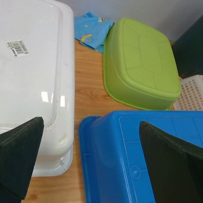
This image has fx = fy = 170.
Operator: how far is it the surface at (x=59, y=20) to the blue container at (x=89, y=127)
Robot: The distance of the surface at (x=59, y=20) from the blue container at (x=89, y=127) is about 25.9 centimetres.
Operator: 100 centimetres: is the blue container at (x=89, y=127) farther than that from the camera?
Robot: No
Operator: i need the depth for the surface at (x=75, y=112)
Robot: Along the camera's viewing axis, the surface at (x=75, y=112) is 44.8 centimetres out.
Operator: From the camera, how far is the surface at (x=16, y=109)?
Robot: From the lens, the surface at (x=16, y=109) is about 24.6 centimetres away.
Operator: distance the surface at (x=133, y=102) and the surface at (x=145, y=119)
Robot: The vector from the surface at (x=133, y=102) to the surface at (x=145, y=119) has a length of 16.6 centimetres.
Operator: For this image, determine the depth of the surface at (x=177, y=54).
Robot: The estimated depth of the surface at (x=177, y=54) from the camera is 71.5 centimetres.
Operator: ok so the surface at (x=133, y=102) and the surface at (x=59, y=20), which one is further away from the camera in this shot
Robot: Between the surface at (x=133, y=102) and the surface at (x=59, y=20), the one lying at greater depth is the surface at (x=133, y=102).
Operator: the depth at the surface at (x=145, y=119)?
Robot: The surface at (x=145, y=119) sits 36.9 centimetres from the camera.
